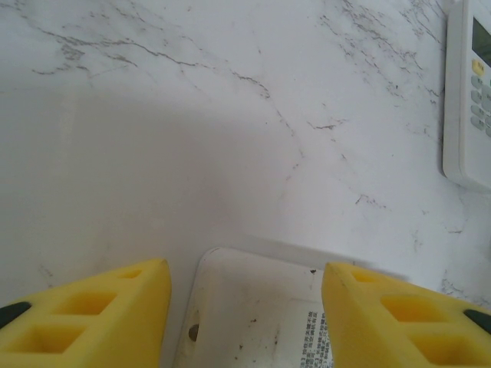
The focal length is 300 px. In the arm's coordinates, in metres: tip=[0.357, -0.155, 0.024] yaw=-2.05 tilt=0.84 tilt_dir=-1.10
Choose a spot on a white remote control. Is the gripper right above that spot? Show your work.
White remote control: at (253, 322)
Where the gripper would land: (225, 270)
Gap right in the picture ≈ 0.011 m
Gap up in the picture ≈ -0.020 m
Picture right, in the arm's axes = (cos(yaw), sin(yaw)) = (cos(-2.05), sin(-2.05)) = (-0.461, -0.887)
Picture up, in the arm's axes = (-sin(yaw), cos(yaw)) = (0.887, -0.461)
Move = gap right × picture right + gap up × picture up = 0.011 × (-0.461, -0.887) + (-0.020) × (0.887, -0.461) = (-0.023, -0.001) m
Target = tip + move = (0.357, -0.155) + (-0.023, -0.001) = (0.334, -0.156) m
Length of the move = √((-0.023)² + (-0.001)²) = 0.023 m
Lined up (within 0.02 m)? 0.023 ≥ 0.02, so no
